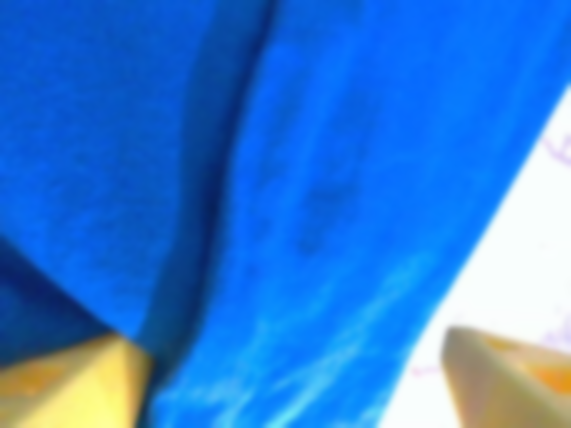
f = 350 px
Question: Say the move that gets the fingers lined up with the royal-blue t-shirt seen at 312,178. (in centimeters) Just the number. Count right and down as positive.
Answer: 0.4, -4.1

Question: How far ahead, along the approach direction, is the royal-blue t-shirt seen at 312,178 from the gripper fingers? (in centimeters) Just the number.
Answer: 1.6

